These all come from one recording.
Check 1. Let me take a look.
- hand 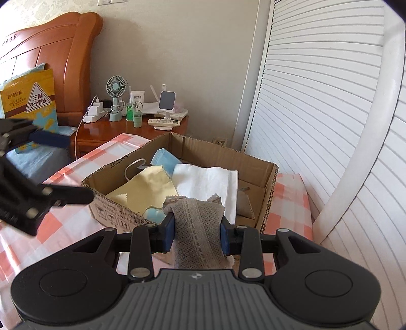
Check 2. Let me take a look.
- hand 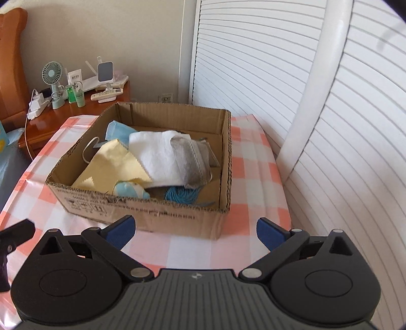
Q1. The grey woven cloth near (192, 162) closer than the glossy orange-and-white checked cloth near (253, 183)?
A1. yes

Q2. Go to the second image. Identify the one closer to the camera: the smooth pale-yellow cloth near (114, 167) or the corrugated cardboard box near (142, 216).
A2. corrugated cardboard box

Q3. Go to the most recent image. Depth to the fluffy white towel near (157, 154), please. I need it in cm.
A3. 28.3

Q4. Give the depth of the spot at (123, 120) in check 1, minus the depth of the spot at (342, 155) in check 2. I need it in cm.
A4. 58.2

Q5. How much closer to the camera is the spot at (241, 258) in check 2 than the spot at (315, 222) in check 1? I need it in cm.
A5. 9.4

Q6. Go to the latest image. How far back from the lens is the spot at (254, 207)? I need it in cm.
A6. 29.7

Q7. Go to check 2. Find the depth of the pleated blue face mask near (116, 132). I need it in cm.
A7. 29.0

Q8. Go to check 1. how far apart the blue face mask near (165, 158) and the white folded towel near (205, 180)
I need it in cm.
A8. 7.9

